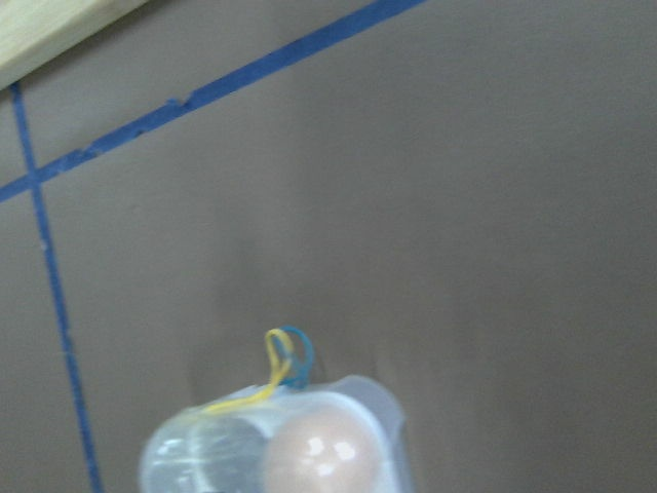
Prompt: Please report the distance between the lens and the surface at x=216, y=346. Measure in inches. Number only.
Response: 10.1

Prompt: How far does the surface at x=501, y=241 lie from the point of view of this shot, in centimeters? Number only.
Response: 19.7

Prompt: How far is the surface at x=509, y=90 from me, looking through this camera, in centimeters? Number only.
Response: 19.4

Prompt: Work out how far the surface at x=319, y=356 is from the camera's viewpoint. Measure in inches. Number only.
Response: 9.1

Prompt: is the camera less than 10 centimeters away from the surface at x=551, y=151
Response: No.

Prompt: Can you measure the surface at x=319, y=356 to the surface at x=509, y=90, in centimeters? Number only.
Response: 14.6

